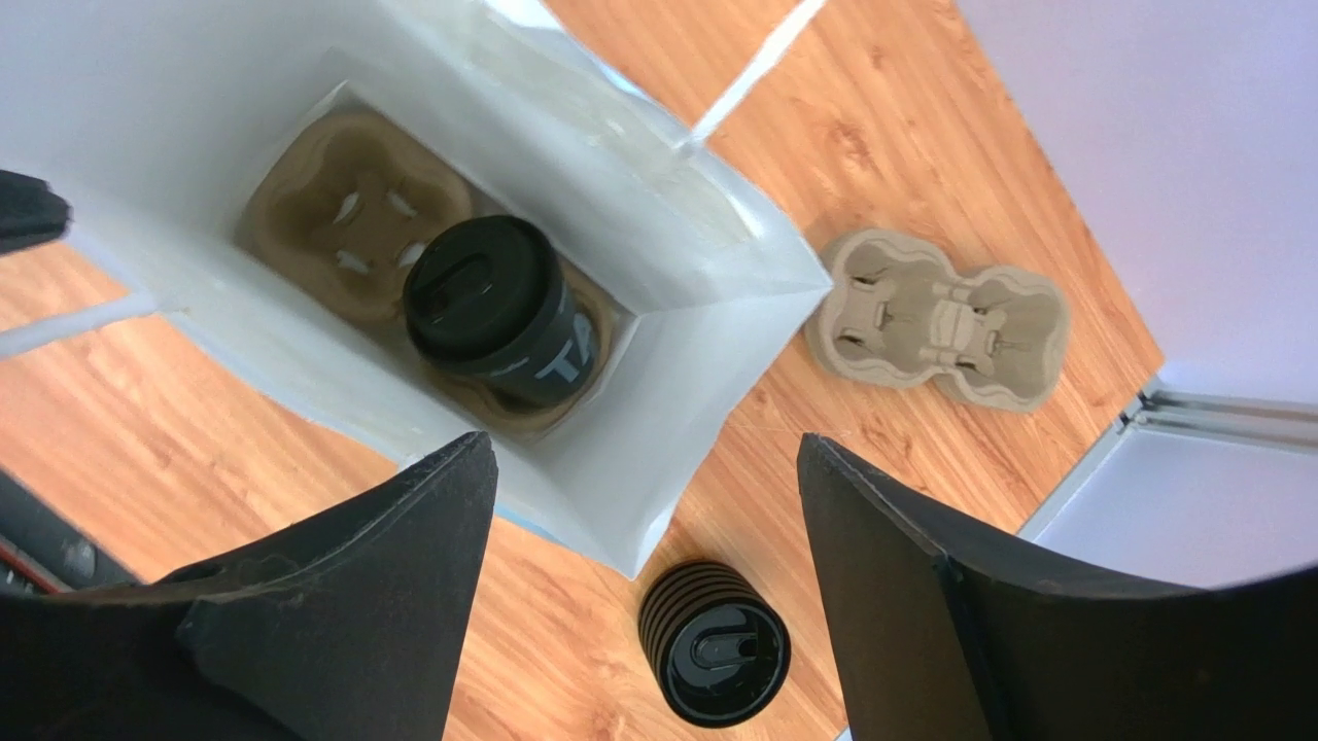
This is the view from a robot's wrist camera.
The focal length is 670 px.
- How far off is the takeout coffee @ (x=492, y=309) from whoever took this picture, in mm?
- The takeout coffee @ (x=492, y=309) sits about 322 millimeters away.
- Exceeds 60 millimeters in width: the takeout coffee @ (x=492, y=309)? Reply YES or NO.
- YES
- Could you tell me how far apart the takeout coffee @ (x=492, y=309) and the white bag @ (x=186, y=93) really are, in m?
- Close to 0.151 meters.
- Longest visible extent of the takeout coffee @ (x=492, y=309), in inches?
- Around 4.7 inches long.
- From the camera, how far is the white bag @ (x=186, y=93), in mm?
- Approximately 271 millimeters.
